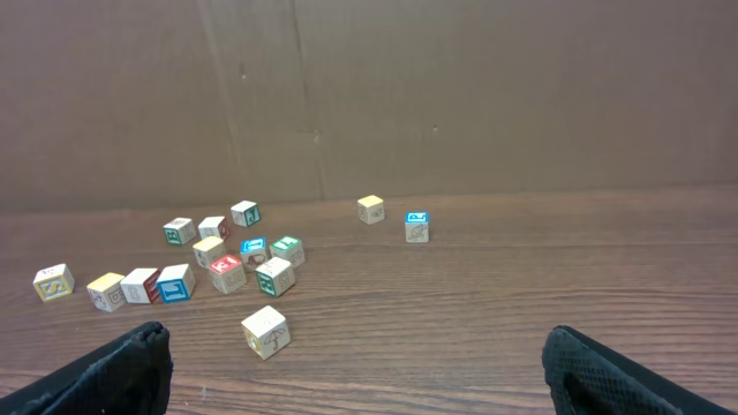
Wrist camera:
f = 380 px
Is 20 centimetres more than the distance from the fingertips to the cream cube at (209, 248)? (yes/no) No.
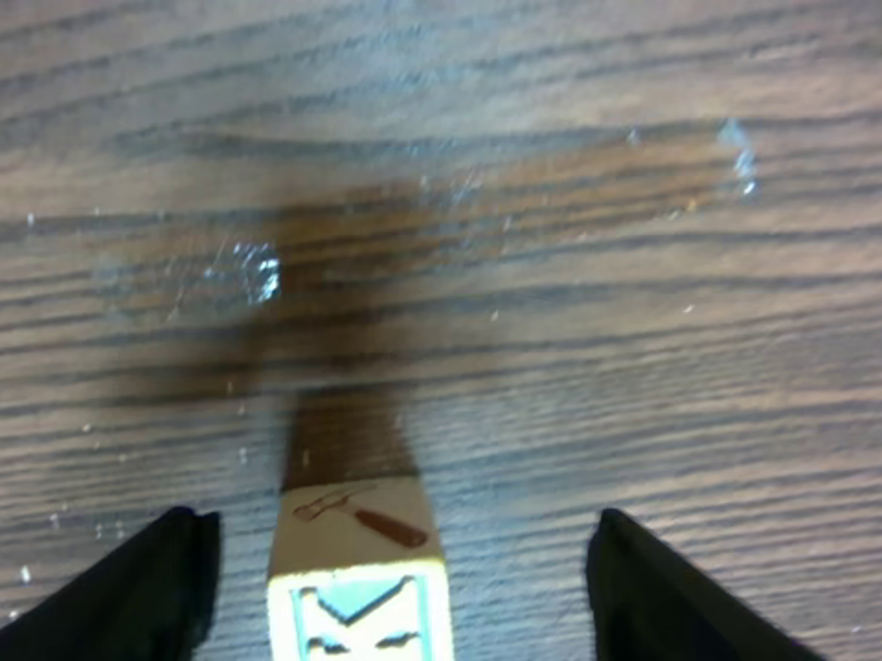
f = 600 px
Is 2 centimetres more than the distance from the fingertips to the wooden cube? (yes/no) Yes.
